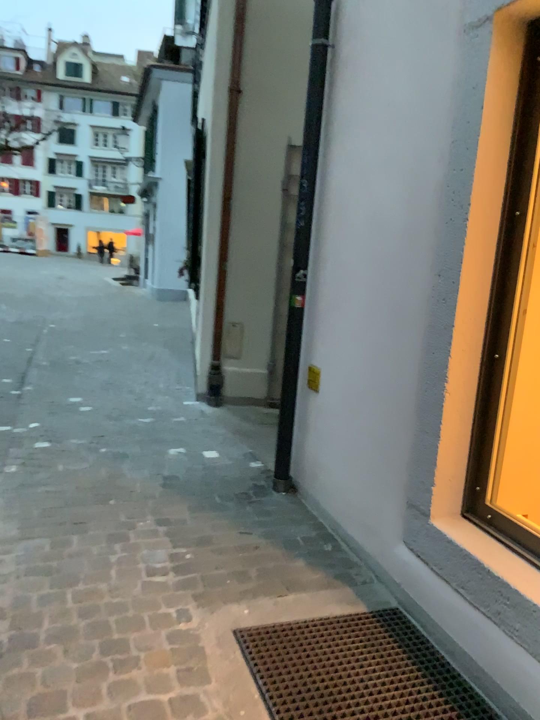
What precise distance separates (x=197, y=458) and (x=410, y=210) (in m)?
2.08

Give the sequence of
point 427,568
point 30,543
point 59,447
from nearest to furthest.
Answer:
point 427,568 < point 30,543 < point 59,447

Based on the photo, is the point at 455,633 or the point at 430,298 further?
the point at 430,298

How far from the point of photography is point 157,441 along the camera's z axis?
3.93 metres

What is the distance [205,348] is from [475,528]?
10.5 feet

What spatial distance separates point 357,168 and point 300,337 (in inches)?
35.8

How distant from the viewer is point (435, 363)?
6.96 ft

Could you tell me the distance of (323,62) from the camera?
9.75 feet

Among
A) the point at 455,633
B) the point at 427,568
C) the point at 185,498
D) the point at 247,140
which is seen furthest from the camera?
the point at 247,140

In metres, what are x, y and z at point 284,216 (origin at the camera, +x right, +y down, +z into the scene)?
(0.12, -1.10, 4.84)

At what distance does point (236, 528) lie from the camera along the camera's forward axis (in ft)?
9.21

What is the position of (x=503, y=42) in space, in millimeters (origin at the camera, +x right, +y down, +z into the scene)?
(762, -1007, 1935)

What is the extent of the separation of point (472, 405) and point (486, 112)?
100 cm

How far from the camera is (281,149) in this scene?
4.75 metres

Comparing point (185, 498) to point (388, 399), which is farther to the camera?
point (185, 498)

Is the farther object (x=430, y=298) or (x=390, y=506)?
(x=390, y=506)

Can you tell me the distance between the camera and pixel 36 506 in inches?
115

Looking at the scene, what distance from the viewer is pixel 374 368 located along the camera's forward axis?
8.36 feet

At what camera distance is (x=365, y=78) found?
2686mm

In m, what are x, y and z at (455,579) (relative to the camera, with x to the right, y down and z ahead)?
(0.62, 0.76, 1.98)

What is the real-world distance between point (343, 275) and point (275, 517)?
1.24 m

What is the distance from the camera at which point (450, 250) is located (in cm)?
205

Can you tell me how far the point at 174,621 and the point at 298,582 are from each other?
547 millimetres
